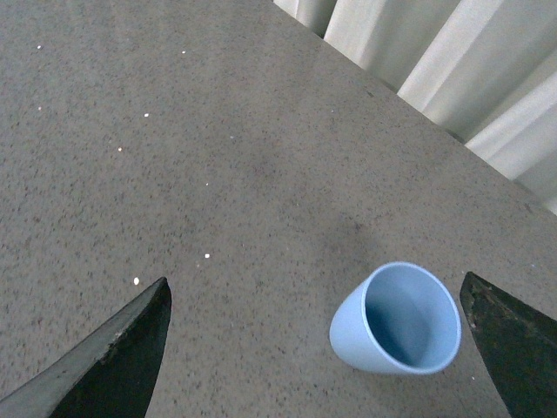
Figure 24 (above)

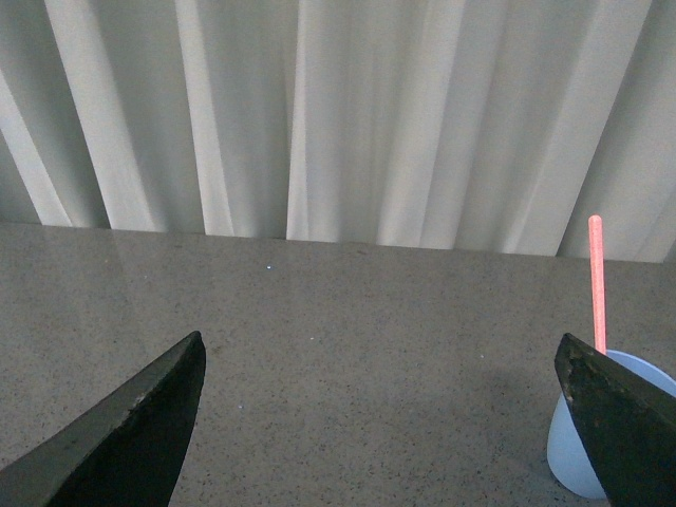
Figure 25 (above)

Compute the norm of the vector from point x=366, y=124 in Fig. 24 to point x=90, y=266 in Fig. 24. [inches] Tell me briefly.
I'd say 15.6 inches.
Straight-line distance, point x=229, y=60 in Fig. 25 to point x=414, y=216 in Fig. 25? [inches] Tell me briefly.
It comes to 13.0 inches.
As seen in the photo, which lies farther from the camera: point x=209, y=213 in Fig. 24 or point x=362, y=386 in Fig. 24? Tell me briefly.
Point x=209, y=213 in Fig. 24 lies farther out.
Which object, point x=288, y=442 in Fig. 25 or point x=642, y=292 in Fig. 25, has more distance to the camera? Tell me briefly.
Point x=642, y=292 in Fig. 25, I'd say.
